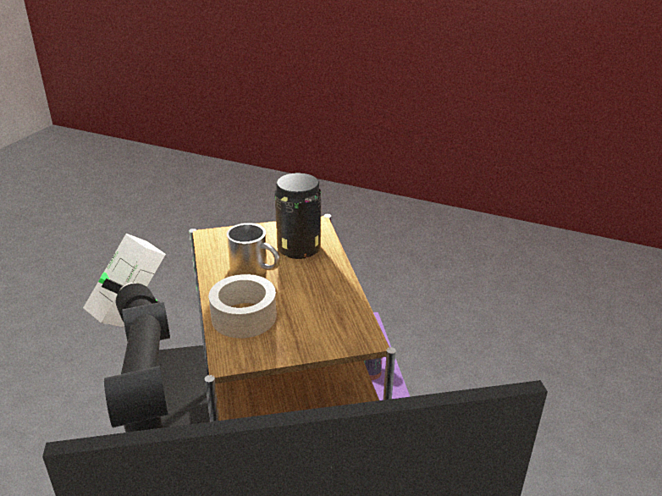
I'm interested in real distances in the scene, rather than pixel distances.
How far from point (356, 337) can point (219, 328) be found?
21.6cm

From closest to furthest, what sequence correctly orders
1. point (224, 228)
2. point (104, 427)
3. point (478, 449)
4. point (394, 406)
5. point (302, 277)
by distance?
point (394, 406)
point (478, 449)
point (302, 277)
point (224, 228)
point (104, 427)

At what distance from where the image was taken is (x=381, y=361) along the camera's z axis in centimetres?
154.1

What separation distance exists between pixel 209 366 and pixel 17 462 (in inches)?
68.96

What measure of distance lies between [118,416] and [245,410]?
253mm

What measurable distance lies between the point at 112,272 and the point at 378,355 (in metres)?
0.714

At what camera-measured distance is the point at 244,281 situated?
3.491 ft

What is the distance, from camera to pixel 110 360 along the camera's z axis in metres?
2.763

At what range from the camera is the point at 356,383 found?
1128mm

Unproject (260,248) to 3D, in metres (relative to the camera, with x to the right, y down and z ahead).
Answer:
(-0.123, 0.001, 1.127)

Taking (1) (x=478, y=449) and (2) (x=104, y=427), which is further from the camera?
(2) (x=104, y=427)

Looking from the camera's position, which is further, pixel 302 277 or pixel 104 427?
pixel 104 427

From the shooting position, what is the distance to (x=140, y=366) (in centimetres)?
94.1

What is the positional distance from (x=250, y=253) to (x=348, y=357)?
0.880 ft

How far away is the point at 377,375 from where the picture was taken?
5.100 ft

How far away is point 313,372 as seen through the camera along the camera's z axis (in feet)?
3.781

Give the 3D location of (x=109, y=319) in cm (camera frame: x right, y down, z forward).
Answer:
(-48.6, 15.7, 141.9)

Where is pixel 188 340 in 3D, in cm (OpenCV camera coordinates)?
(-63.5, 41.3, 288.0)

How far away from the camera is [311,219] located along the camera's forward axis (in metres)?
1.162

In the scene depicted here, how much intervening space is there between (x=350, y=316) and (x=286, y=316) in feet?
0.341

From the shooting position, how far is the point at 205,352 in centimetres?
144.9

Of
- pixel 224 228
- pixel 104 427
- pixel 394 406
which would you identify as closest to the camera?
pixel 394 406
